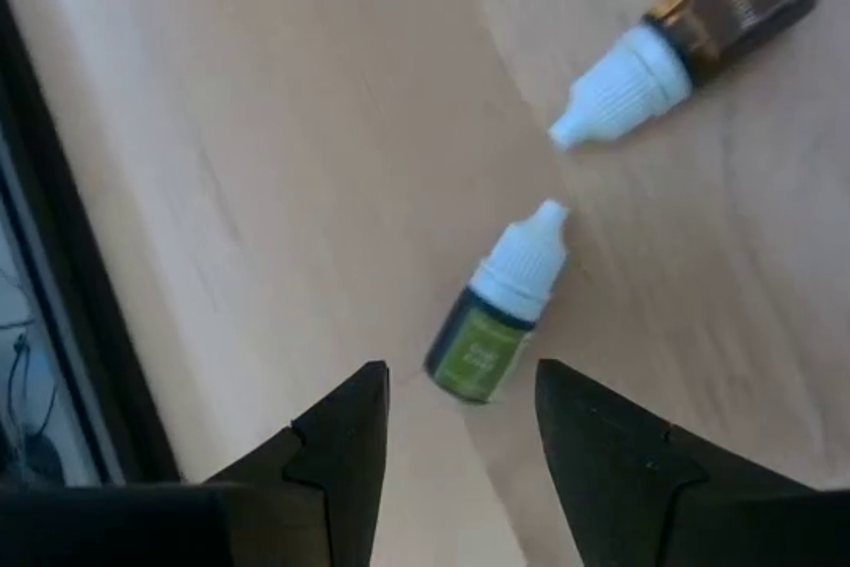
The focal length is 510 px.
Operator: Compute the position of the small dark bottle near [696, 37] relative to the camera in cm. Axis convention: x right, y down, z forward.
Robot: (5.1, -4.5, 9.1)
